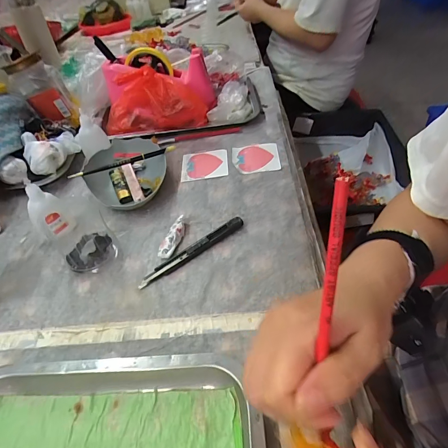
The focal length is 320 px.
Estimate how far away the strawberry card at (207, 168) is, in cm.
52.0
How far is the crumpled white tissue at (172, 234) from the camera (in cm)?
40.7
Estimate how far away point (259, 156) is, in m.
0.52
